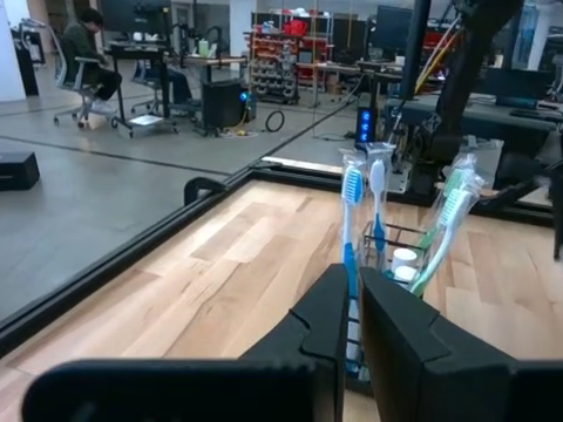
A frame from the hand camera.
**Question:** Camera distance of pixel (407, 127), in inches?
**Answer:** 26.8 in

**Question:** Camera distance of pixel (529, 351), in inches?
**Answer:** 14.8 in

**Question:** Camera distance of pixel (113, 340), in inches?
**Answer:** 15.1 in

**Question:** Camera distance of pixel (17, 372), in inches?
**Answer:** 13.6 in

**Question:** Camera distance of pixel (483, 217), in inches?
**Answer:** 25.3 in

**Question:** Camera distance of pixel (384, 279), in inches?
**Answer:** 3.7 in

